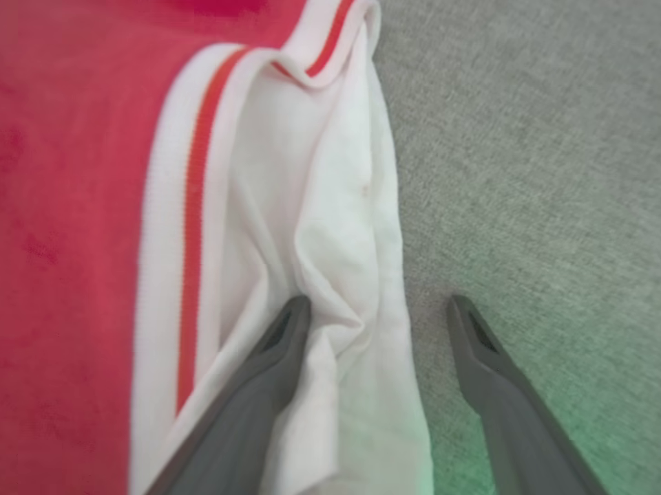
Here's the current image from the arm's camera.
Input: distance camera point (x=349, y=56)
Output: 94 millimetres
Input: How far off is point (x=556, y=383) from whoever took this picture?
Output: 83 millimetres
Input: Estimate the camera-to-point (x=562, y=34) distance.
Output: 93 millimetres
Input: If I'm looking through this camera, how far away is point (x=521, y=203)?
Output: 89 millimetres
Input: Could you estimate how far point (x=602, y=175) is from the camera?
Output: 86 millimetres
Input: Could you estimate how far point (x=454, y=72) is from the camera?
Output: 97 millimetres
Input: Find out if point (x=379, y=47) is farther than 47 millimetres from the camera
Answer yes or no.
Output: yes
